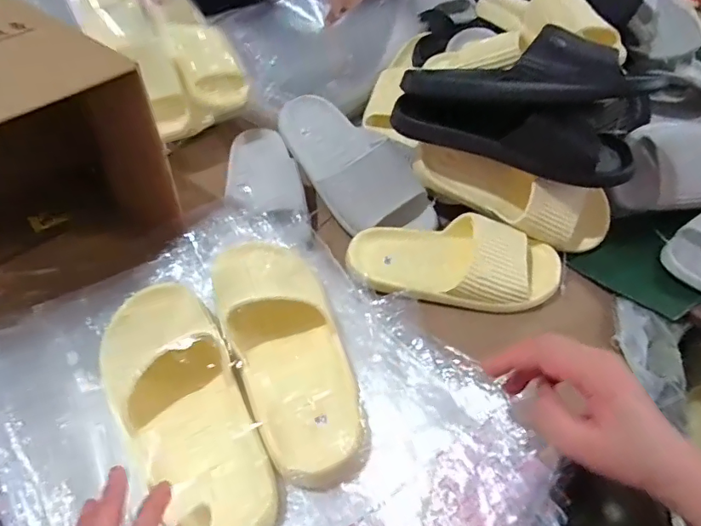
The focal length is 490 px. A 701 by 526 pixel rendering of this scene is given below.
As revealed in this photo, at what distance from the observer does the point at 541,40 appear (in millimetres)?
514

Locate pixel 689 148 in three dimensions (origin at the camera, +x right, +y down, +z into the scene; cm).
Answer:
(45.4, -15.3, 66.3)

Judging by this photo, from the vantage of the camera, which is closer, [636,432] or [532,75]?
[636,432]

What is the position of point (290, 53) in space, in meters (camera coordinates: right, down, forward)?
(-0.125, -0.436, 1.025)

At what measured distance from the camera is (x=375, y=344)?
1.596ft

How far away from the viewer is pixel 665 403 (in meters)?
0.513

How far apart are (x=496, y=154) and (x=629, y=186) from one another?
0.759 feet

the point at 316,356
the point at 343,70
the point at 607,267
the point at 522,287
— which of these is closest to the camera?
the point at 316,356

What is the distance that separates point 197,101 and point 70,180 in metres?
0.210

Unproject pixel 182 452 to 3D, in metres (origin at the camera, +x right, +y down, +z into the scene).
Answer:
(-0.136, 0.153, 0.400)

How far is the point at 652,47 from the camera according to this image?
30.24 inches

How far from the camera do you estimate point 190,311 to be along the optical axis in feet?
1.524

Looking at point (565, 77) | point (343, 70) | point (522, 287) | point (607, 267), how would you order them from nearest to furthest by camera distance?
point (565, 77) < point (522, 287) < point (607, 267) < point (343, 70)

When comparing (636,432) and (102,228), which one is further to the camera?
(102,228)

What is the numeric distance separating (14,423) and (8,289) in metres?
0.162

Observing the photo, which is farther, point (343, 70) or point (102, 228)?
point (343, 70)

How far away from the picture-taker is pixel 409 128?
0.600m

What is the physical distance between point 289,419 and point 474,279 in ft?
0.861

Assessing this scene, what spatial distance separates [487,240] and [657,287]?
22.8 cm

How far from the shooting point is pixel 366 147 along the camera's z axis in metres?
0.655

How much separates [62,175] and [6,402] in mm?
339

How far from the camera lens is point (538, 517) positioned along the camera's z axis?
1.388 ft

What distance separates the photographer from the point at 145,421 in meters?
0.395
